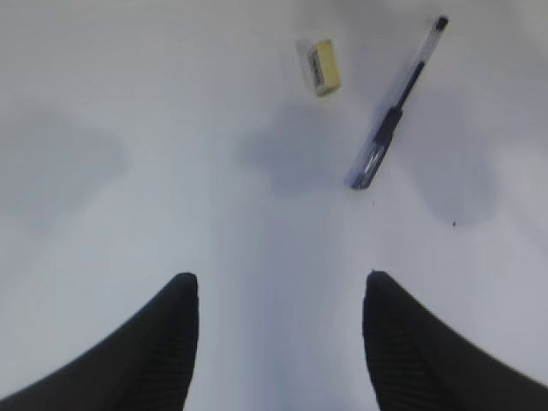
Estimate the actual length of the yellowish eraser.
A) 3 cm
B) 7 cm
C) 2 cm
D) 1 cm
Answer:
A)
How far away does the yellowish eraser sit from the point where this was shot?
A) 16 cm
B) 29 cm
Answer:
B)
